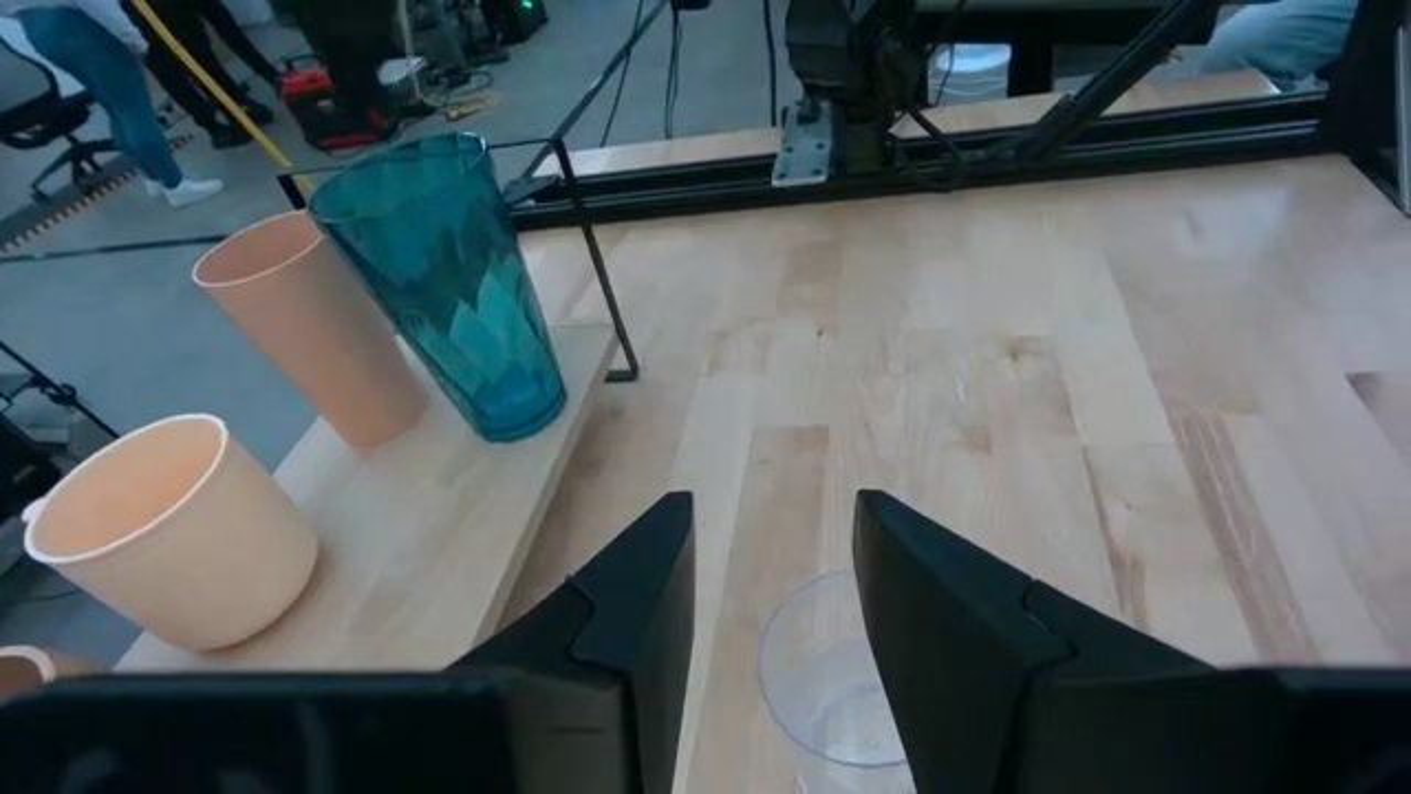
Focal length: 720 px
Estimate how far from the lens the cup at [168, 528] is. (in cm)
It's 29.3cm away.
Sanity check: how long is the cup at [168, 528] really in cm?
Approximately 11.0cm.
